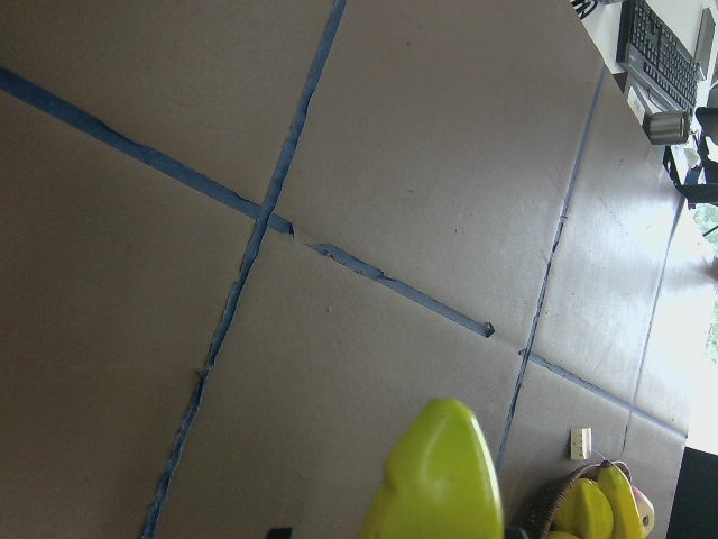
Which object has the greater depth, the surface at (565, 104) or the surface at (126, 140)? Answer: the surface at (565, 104)
What distance separates the surface at (524, 183) from the camera? Answer: 572 millimeters
How much distance separates the camera from the surface at (186, 475)? Answer: 326 millimeters
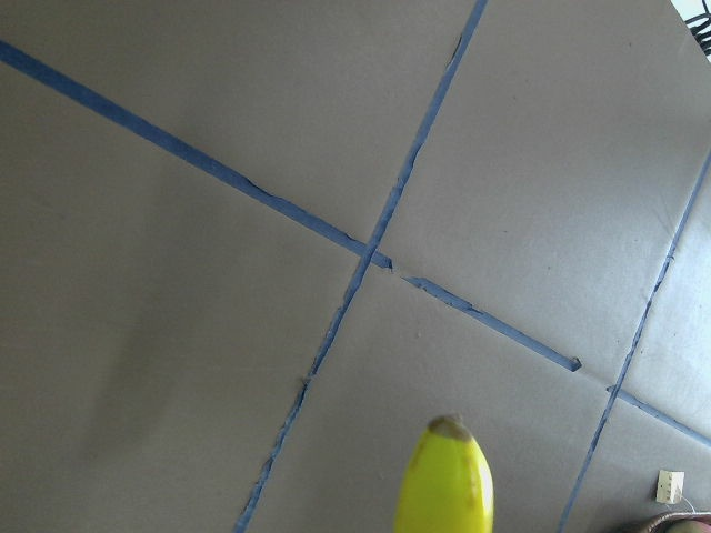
Which object has the greater depth, the surface at (682, 307) or the surface at (553, 213)? Answer: the surface at (682, 307)
What distance separates the surface at (370, 190) from the camera? Answer: 396 millimeters
How much distance separates the camera from the surface at (287, 97)? Answer: 351 millimeters
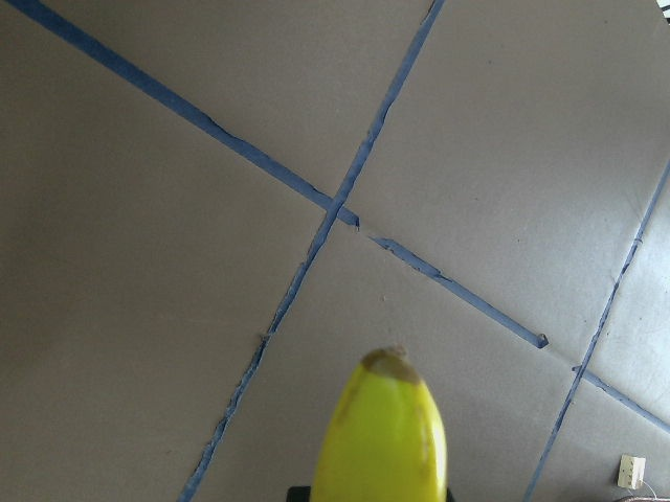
Which object has the greater depth, the surface at (606, 203) or the surface at (57, 31)? Answer: the surface at (606, 203)
What distance separates the surface at (48, 410) from the camera? Answer: 287 millimeters
How much distance separates the camera from the surface at (275, 426)? Answer: 369 millimeters
